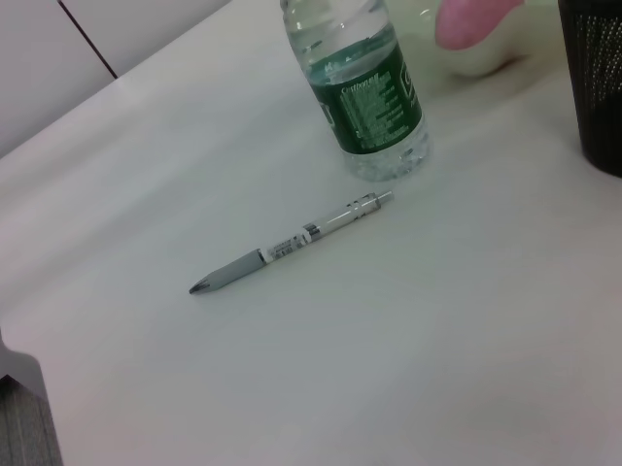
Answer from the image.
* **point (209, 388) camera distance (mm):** 332
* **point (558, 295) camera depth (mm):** 283
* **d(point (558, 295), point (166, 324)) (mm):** 239
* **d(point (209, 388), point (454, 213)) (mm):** 175
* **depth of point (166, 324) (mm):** 387
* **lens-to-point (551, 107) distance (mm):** 383
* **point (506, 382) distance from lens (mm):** 262
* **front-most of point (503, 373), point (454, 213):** point (503, 373)
